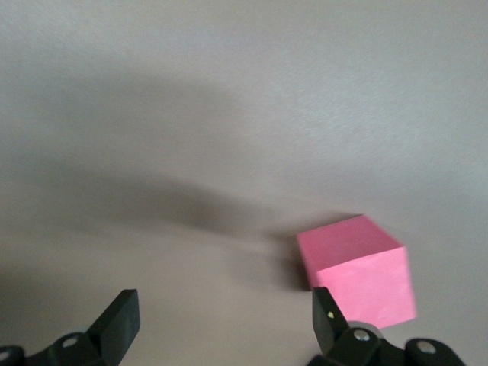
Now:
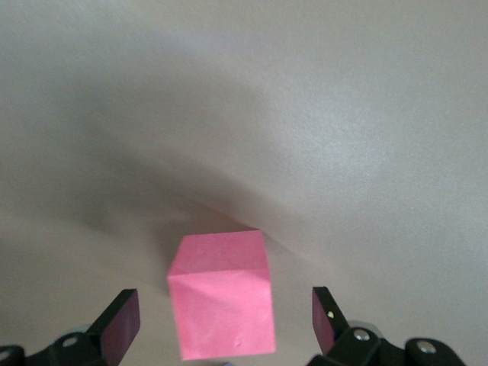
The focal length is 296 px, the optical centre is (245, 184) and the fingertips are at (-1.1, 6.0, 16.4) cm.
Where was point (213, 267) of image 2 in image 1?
[351, 255]
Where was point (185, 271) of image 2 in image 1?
[328, 263]
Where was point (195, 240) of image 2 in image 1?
[310, 236]
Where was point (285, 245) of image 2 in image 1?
[390, 225]
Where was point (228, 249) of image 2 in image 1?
[350, 238]
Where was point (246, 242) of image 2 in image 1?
[361, 228]
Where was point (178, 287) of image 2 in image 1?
[326, 278]
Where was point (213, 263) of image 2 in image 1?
[348, 252]
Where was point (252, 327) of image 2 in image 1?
[393, 300]
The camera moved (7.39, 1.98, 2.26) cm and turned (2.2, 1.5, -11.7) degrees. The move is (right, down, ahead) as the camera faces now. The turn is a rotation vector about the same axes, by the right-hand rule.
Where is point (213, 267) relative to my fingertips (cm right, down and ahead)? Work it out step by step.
Same point in image 1: (351, 255)
Lens distortion: small
Without the rotation = (351, 255) rotated by (-2.2, -1.5, 11.7) degrees = (326, 286)
Parallax in x = 326 - 213 = 113 px
Pixels from centre = 326 - 245 = 81 px
Depth = (focal length · move right - pixels from centre · move ahead) / parallax = (296 · 7.39 - 81 · 2.26) / 113 = (2187.44 - 183.06) / 113 = 2004.38 / 113 = 17.7 cm
Right of the camera = (x - centre x) · depth / focal length = (213 - 245) · 17.7 / 296 = -1.9 cm
Down from the camera = (y - centre y) · depth / focal length = (267 - 184) · 17.7 / 296 = 5.0 cm
Offset = (right, down, depth) - fingertips = (-1.9, 5.0, 17.7) - (-1.1, 6.0, 16.4) = (-0.8, -1.0, 1.3) cm
Between the fingers? no
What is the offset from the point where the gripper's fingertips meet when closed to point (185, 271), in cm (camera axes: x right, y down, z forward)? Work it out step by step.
Same point in image 1: (328, 263)
Lens distortion: small
Without the rotation = (328, 263) rotated by (-2.2, -1.5, 11.7) degrees = (302, 289)
Parallax in x = 302 - 185 = 117 px
Pixels from centre = 302 - 245 = 57 px
Depth = (focal length · move right - pixels from centre · move ahead) / parallax = (296 · 7.39 - 57 · 2.26) / 117 = (2187.44 - 128.82) / 117 = 2058.62 / 117 = 17.6 cm
Right of the camera = (x - centre x) · depth / focal length = (185 - 245) · 17.6 / 296 = -3.6 cm
Down from the camera = (y - centre y) · depth / focal length = (271 - 184) · 17.6 / 296 = 5.2 cm
Offset = (right, down, depth) - fingertips = (-3.6, 5.2, 17.6) - (-1.1, 6.0, 16.4) = (-2.5, -0.8, 1.2) cm
Between the fingers? maybe
